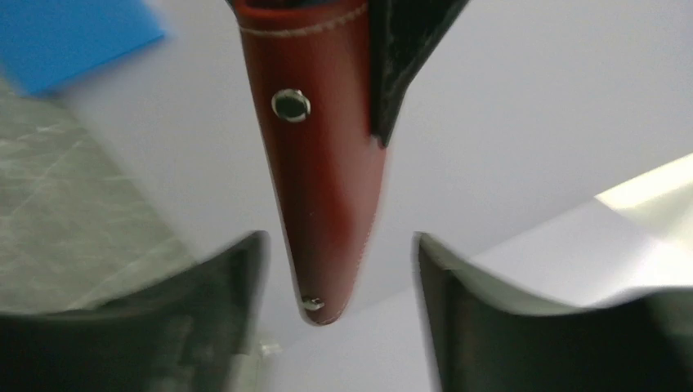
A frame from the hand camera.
Need depth of the spot at column 169, row 363 from the camera. Use a full sentence. Answer: The spot at column 169, row 363 appears at a camera distance of 7.1 centimetres.
If you measured straight from the spot at column 169, row 363 to the spot at column 263, row 220 with a ruler, what would you get? Use a full sentence. Answer: The spot at column 169, row 363 and the spot at column 263, row 220 are 69.9 centimetres apart.
How far is the spot at column 355, row 103 from me, looking through this camera? Use a full sentence. Answer: Measured from the camera, the spot at column 355, row 103 is 7.7 centimetres away.
I want the depth gap: how far behind the spot at column 243, row 317 is the spot at column 355, row 355? Use a full sentence. Answer: The spot at column 355, row 355 is more remote from the camera than the spot at column 243, row 317 by 64.9 centimetres.
Depth reading at the spot at column 48, row 229? Use a full sentence. Answer: The camera sees the spot at column 48, row 229 at a depth of 46.2 centimetres.
What distance separates the spot at column 263, row 220 from the camera? Use a full sentence. Answer: Seen from the camera, the spot at column 263, row 220 lies at a depth of 75.3 centimetres.
